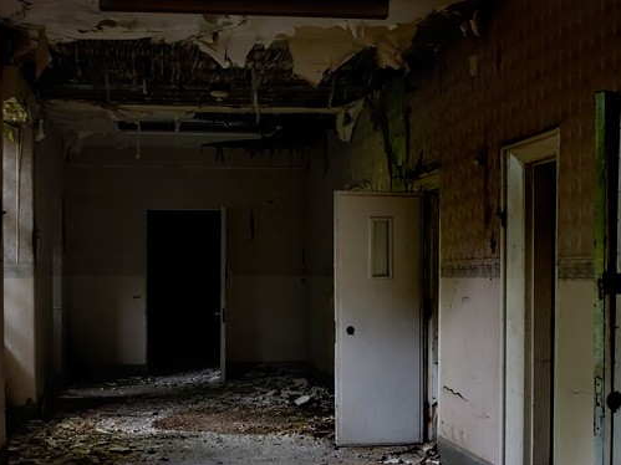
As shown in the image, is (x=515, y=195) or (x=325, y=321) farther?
(x=325, y=321)

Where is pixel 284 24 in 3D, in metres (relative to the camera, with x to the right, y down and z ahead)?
(-0.15, -1.25, 5.29)

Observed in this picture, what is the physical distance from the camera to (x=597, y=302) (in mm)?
2706

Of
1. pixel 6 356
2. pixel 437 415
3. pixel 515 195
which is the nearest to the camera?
pixel 515 195

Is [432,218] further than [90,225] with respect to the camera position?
No

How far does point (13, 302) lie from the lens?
710cm

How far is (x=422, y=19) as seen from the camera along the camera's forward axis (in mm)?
5271

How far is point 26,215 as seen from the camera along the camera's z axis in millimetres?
7257

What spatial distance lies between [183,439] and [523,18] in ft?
12.7

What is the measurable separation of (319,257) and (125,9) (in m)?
5.36

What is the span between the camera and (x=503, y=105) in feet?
15.7

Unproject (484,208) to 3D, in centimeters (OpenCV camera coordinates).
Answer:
(103, -14, 503)

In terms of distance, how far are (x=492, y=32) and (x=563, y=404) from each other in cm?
219

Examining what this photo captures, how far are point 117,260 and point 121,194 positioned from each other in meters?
0.79

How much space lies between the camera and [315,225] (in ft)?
33.4

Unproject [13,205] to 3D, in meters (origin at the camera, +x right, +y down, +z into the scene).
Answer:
(-2.43, -0.21, 7.16)

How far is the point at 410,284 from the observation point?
6.21 m

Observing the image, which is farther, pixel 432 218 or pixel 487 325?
pixel 432 218

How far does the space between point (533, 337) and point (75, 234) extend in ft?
22.9

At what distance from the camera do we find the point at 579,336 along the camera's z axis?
3.88m

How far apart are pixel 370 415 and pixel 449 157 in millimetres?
1972

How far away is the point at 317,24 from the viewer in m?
5.24

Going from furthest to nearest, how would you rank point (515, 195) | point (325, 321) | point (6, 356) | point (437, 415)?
point (325, 321)
point (6, 356)
point (437, 415)
point (515, 195)
